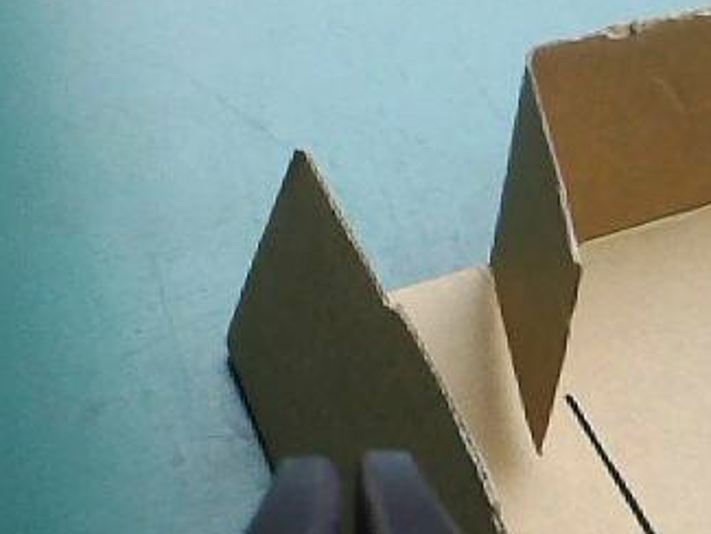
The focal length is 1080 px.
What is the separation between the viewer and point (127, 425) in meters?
0.37

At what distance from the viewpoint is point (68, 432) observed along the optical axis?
0.37 meters

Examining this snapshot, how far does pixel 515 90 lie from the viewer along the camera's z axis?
482 mm

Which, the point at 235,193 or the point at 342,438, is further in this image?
the point at 235,193

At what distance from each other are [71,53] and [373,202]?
0.510ft

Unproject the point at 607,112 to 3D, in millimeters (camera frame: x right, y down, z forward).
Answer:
(85, -52, 365)

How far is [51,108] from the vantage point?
457 millimetres

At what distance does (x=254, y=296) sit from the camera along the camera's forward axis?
0.36m

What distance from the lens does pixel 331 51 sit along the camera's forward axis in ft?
1.61

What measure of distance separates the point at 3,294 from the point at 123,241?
4.9 centimetres

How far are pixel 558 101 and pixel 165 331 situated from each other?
0.530 ft

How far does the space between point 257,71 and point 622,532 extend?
250 mm

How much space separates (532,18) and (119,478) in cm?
29.2

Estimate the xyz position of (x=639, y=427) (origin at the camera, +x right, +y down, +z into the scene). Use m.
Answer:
(0.098, 0.056, 0.378)

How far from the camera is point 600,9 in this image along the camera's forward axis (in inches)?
20.44

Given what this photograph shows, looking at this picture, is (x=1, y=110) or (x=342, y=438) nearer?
(x=342, y=438)

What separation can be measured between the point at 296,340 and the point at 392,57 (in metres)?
0.20

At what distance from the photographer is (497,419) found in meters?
0.38

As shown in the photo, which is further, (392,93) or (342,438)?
(392,93)

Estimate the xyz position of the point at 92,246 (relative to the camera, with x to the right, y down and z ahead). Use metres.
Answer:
(-0.101, -0.008, 0.414)

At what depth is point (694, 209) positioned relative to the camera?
0.44 meters
